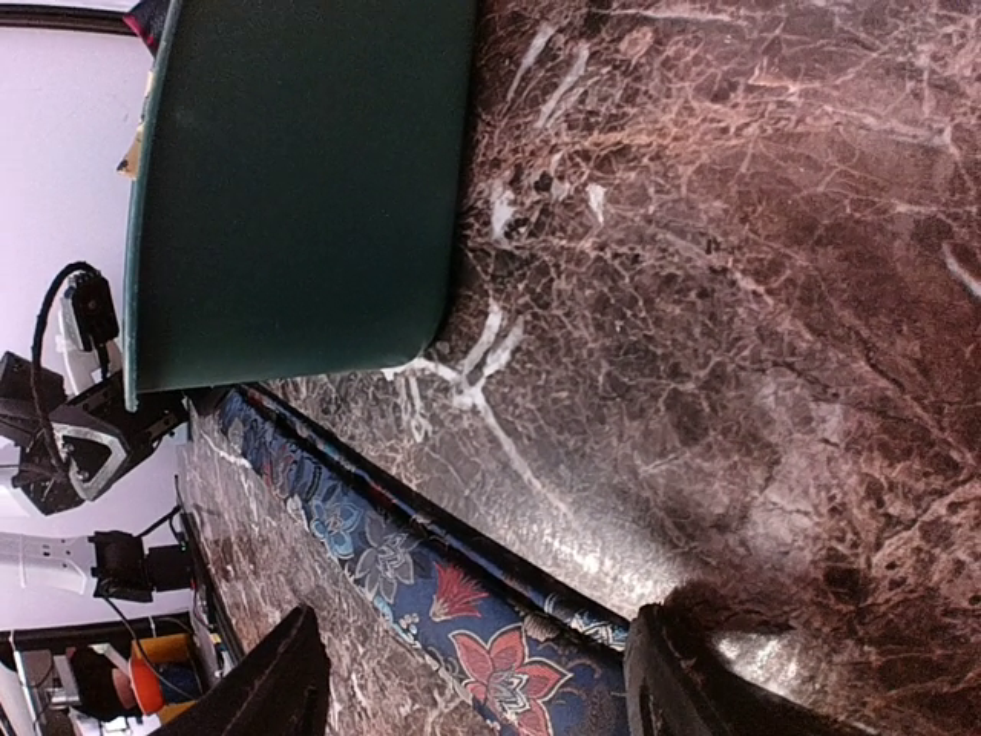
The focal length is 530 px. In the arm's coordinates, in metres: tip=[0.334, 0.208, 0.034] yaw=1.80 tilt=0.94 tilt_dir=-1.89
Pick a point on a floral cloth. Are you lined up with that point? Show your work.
Floral cloth: pixel (529, 650)
Where the gripper would land if lowered vertically: (569, 595)
Error right in the image: about -0.006 m
Error up in the image: about -0.015 m
Image right, in the arm's axes = (cos(yaw), sin(yaw)) = (cos(1.80), sin(1.80)) = (-0.227, 0.974)
Image up, in the arm's axes = (-sin(yaw), cos(yaw)) = (-0.974, -0.227)
Move = error right * image right + error up * image up = -0.006 * (-0.227, 0.974) + (-0.015) * (-0.974, -0.227) = (0.016, -0.002) m
Goal = tip + move = (0.334, 0.208) + (0.016, -0.002) = (0.350, 0.206) m
Distance to move = sqrt(0.016^2 + (-0.002)^2) = 0.016 m
Lined up (within 0.02 m)? 0.016 < 0.02, so yes
